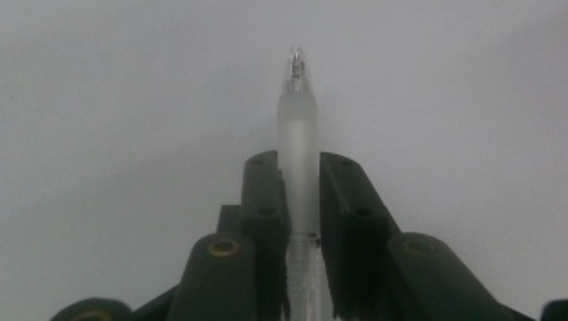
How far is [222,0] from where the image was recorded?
159mm

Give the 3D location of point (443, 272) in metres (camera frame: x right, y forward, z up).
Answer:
(0.025, 0.063, -0.018)

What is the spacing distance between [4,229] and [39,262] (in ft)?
0.051

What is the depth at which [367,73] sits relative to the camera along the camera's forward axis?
0.512ft

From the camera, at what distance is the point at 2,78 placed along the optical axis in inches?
5.24

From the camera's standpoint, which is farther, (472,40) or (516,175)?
(472,40)

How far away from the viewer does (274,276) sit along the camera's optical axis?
74 millimetres

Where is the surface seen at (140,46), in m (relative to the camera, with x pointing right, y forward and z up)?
(-0.054, 0.146, 0.043)

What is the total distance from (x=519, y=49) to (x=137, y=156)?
0.161 m

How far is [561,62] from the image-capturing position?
0.566 ft

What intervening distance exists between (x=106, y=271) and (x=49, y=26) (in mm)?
95

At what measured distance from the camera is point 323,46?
158 millimetres

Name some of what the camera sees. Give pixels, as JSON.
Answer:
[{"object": "frosted clear pen", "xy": [298, 138]}]

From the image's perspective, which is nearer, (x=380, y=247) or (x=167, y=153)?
(x=380, y=247)

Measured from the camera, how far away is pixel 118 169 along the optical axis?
0.420 ft

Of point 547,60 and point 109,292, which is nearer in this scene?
point 109,292

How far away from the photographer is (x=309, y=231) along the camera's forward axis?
87 millimetres

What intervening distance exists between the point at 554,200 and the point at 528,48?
6.8 centimetres
